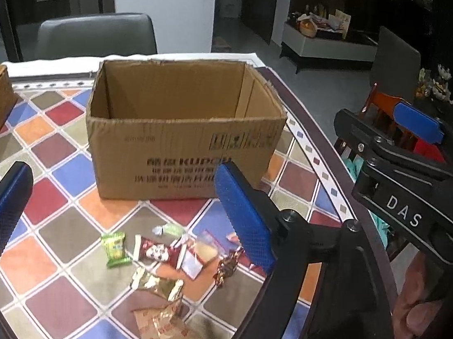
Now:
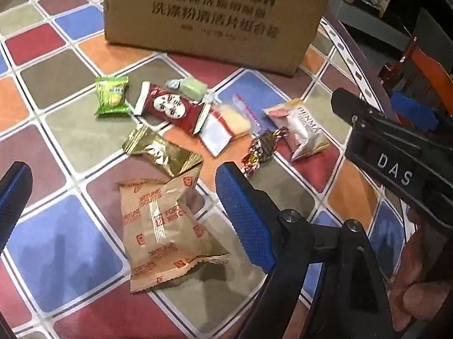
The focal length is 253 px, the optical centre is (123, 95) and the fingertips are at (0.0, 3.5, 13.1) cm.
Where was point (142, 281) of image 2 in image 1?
out of view
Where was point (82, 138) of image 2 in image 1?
[101, 282]
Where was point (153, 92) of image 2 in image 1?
[144, 245]
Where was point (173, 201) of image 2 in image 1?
[167, 320]
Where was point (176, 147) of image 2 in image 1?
[165, 280]
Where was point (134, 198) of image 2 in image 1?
[144, 319]
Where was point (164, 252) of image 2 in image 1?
out of view
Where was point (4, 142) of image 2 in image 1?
[45, 289]
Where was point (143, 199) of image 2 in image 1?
[150, 320]
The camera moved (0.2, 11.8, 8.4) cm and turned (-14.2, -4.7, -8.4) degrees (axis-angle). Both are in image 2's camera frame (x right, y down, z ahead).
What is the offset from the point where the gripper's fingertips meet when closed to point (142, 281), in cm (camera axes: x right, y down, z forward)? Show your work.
In image 1: out of view, so can't triangulate
Estimated depth ≈ 12.5 cm
Right of the camera ≈ 1.2 cm
Down from the camera ≈ 11.5 cm
From the fingertips = (right, down, depth) - fingertips = (1.2, 11.5, 12.5) - (0.0, 3.5, 13.1) = (1.2, 8.0, -0.6) cm
Would the fingertips close on that exact spot? no
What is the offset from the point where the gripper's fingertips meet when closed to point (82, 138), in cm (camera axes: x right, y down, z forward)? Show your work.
In image 1: (101, 282)
Lens distortion: too large to triangulate
Estimated depth ≈ 20.8 cm
Right of the camera = (x - centre x) × depth / focal length = (82 - 123) × 20.8 / 253 = -3.4 cm
Down from the camera = (y - centre y) × depth / focal length = (138 - 95) × 20.8 / 253 = 3.5 cm
From the fingertips = (right, down, depth) - fingertips = (-3.4, 3.5, 20.8) - (0.0, 3.5, 13.1) = (-3.4, 0.0, 7.7) cm
Would the fingertips close on that exact spot? no
